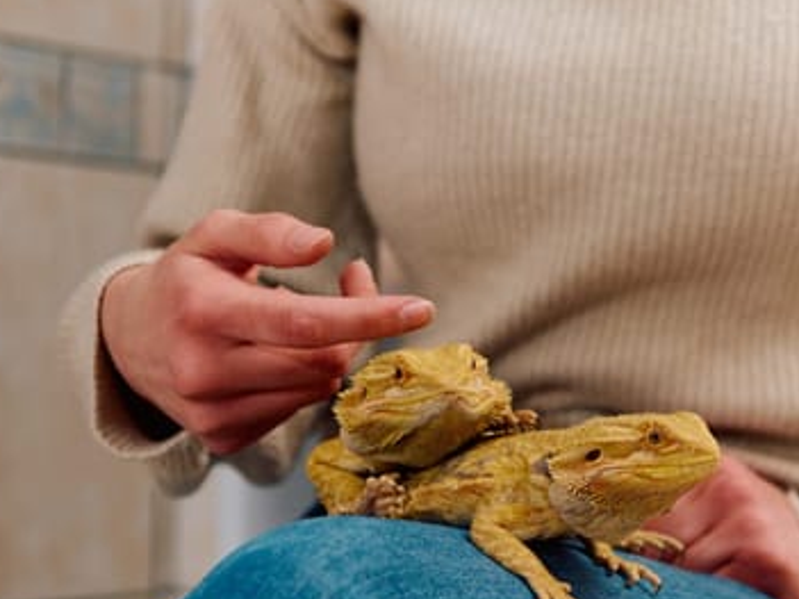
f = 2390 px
[request] the sweater cuff at pixel [110, 388] further from lens than the beige wall tile at pixel [35, 395]
Reply YES or NO.
[reply] NO
[request] how far the sweater cuff at pixel [110, 388] from the yellow bearded dragon at pixel [558, 495]
Give it in metres.
[reply] 0.310 m
[request] Can you tell if the point at [83, 115] is closer to the camera than the yellow bearded dragon at pixel [558, 495]? Reply YES or NO.
[reply] NO
[request] What is the true 3D distance from the point at [23, 112] to the beige wall tile at pixel [35, 395] in metres?
[reply] 0.198 m
[request] depth from camera for the point at [438, 210]
Give it in metres.
[reply] 1.110 m
[request] Work out how far the point at [415, 413] is from the camera's viewpoint. Give it in metres.
[reply] 0.854 m
